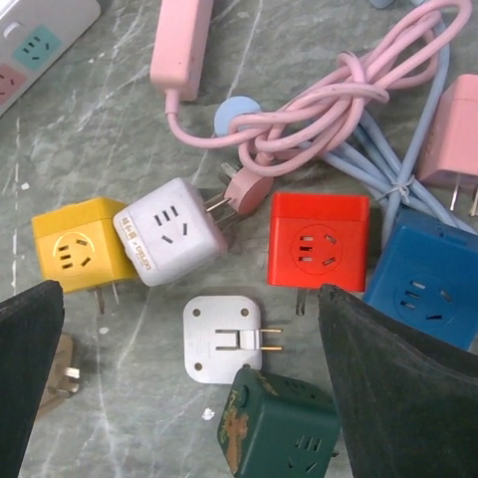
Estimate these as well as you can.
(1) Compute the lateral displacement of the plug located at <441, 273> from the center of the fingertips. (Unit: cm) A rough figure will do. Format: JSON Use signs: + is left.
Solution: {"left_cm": -13}
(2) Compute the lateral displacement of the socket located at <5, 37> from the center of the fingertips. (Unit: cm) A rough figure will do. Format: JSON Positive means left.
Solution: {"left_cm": 14}
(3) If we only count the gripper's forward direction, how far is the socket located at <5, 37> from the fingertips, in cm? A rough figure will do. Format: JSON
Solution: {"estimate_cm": 23}
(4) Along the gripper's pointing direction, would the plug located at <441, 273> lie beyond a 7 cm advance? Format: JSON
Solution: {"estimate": false}
